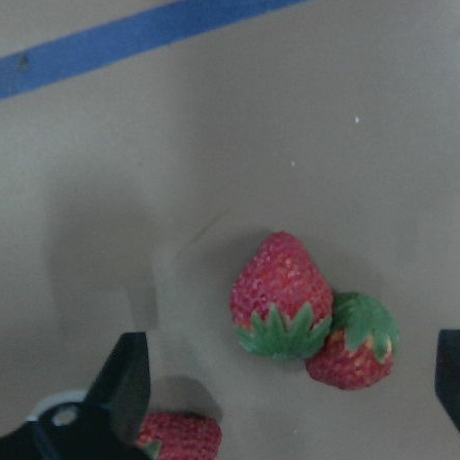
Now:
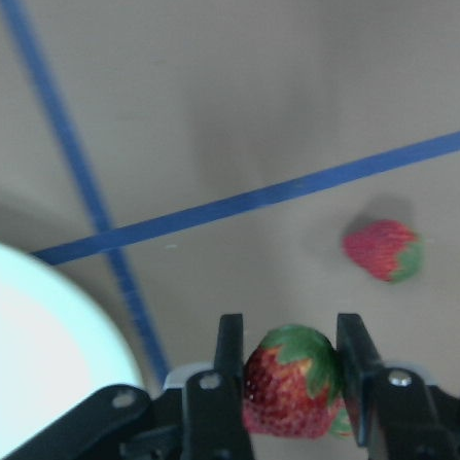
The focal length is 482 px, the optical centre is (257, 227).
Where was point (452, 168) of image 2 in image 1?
[316, 26]
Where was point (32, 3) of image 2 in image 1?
out of view
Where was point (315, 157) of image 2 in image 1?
[47, 5]
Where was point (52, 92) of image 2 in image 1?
out of view
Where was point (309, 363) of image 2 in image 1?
moved
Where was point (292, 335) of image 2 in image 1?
moved
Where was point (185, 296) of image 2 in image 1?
out of view
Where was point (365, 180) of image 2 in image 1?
[159, 51]
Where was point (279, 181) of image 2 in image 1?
out of view
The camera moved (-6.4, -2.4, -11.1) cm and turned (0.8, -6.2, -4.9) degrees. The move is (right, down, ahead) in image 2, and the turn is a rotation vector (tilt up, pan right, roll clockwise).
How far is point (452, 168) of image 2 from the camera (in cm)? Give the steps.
Match in image 1: (316, 26)
Lens distortion: small
With the camera's turn undone = (316, 26) rotated by (-0.8, 6.2, 4.9) degrees = (386, 38)
Disparity in y = 38 − 168 = -130 px
Pixels from centre = 38 − 227 = -189 px
Depth = (focal length × move down − pixels from centre × move ahead) / disparity = (482 × (-2.4) − (-189) × (-11.1)) / (-130) = (-1156.8 − 2097.9) / (-130) = -3254.7 / (-130) = 25.0 cm
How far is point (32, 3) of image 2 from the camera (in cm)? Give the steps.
Match in image 1: out of view, so can't triangulate
Depth ≈ 20.2 cm
